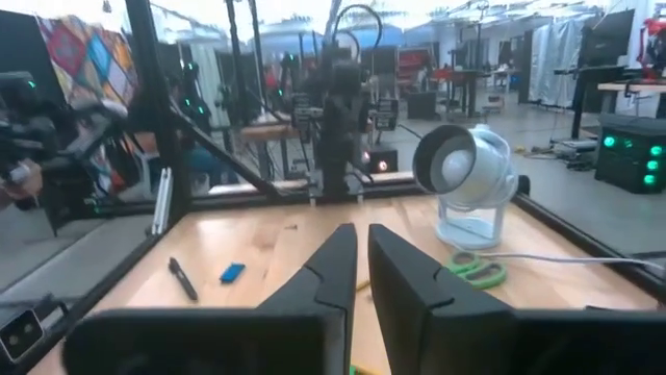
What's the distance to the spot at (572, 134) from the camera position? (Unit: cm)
372.4 centimeters
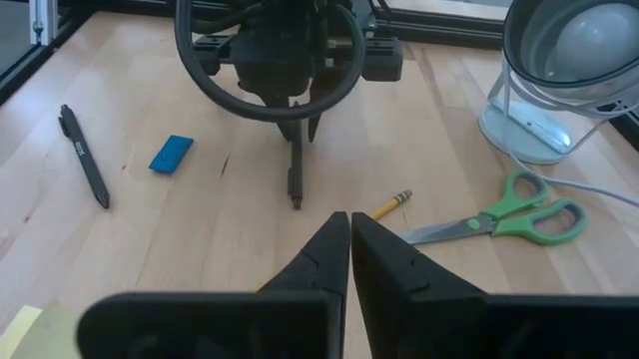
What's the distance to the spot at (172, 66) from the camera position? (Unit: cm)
39.6 centimeters
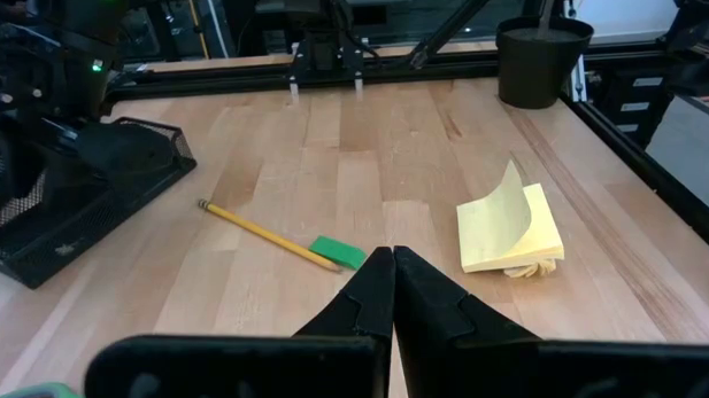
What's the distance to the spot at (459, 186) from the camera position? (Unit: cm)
40.0 centimeters
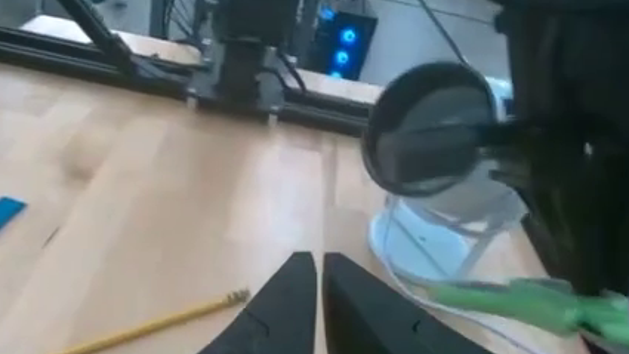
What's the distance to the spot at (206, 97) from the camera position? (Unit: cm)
60.9 centimeters
